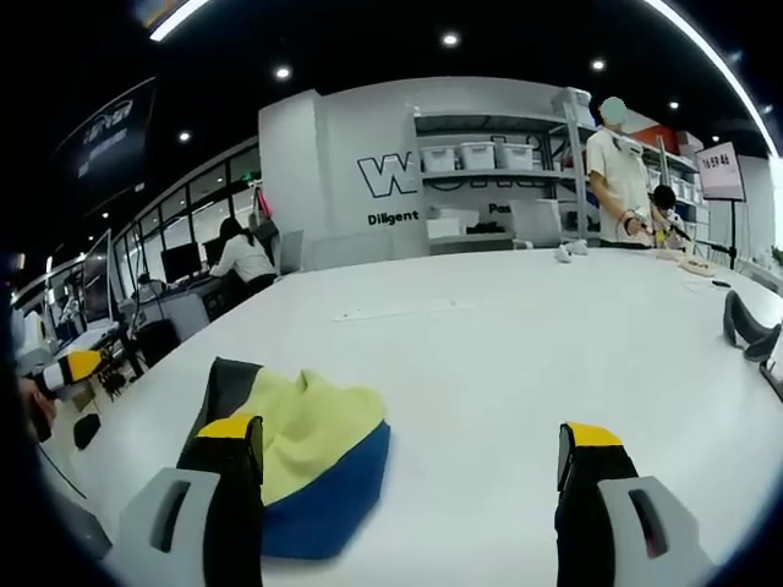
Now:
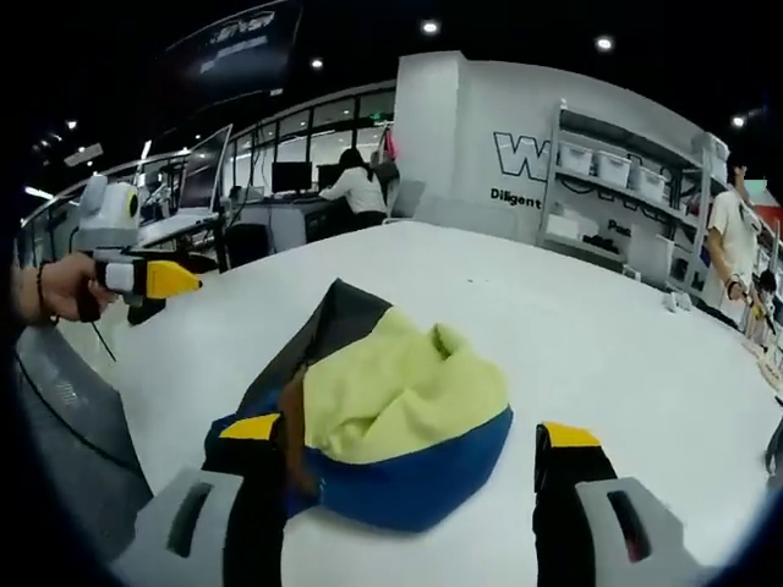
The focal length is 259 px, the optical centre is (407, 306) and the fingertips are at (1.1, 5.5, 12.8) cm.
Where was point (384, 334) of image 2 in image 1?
[259, 394]
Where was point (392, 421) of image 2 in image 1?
[272, 467]
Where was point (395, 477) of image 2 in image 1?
[290, 514]
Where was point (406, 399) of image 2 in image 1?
[278, 445]
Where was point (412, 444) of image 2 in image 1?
[294, 484]
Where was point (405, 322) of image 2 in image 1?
[275, 377]
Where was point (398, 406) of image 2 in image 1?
[272, 453]
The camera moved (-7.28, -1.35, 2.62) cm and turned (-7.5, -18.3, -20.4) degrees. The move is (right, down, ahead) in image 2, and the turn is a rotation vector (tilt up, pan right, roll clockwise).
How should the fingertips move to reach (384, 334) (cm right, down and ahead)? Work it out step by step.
In image 1: (259, 394)
Lens distortion: too large to triangulate
Depth by eye ≈ 26.0 cm
Right of the camera = (x − centre x) × depth / focal length = (384 − 407) × 26.0 / 259 = -2.3 cm
Down from the camera = (y − centre y) × depth / focal length = (334 − 306) × 26.0 / 259 = 2.8 cm
From the fingertips = (right, down, depth) − fingertips = (-2.3, 2.8, 26.0) − (1.1, 5.5, 12.8) = (-3.4, -2.7, 13.2) cm
Between the fingers? no
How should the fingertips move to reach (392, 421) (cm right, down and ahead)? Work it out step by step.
In image 1: (272, 467)
Lens distortion: too large to triangulate
Depth by eye ≈ 16.8 cm
Right of the camera ≈ -1.0 cm
Down from the camera ≈ 8.0 cm
From the fingertips = (right, down, depth) − fingertips = (-1.0, 8.0, 16.8) − (1.1, 5.5, 12.8) = (-2.1, 2.5, 4.0) cm
Between the fingers? no
